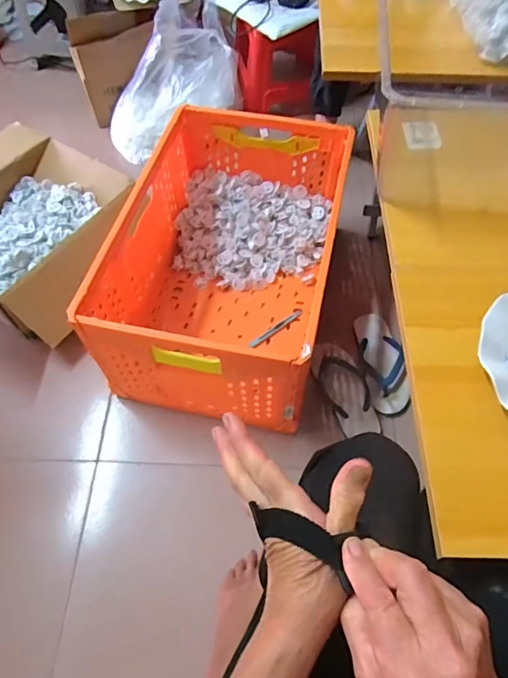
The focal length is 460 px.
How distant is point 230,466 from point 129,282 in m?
0.64

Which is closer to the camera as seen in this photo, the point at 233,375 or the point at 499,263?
the point at 499,263

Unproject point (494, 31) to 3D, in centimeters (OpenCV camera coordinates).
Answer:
(37.6, -48.1, 71.5)

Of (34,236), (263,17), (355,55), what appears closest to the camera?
(355,55)

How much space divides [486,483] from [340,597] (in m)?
0.18

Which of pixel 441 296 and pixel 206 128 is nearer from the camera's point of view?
pixel 441 296

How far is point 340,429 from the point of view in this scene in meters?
0.94

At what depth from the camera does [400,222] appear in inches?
21.38

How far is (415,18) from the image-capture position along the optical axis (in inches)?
34.50

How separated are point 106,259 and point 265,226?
0.45 metres

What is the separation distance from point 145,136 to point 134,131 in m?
0.07

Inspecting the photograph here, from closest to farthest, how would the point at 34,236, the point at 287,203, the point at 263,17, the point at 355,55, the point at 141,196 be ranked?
1. the point at 355,55
2. the point at 141,196
3. the point at 34,236
4. the point at 287,203
5. the point at 263,17

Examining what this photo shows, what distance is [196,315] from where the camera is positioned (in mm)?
1070

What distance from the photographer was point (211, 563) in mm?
841

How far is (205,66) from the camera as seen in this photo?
1.22 meters

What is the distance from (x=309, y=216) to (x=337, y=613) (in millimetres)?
972

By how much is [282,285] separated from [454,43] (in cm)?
57.7

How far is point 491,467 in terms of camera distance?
39.2 cm

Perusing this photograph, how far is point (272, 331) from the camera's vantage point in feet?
3.46

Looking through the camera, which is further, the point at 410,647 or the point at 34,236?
the point at 34,236

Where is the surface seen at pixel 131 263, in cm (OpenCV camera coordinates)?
(-24.4, -15.1, 91.1)

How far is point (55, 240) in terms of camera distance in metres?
1.04

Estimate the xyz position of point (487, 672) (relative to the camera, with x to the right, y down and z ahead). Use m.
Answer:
(0.132, 0.188, 0.258)
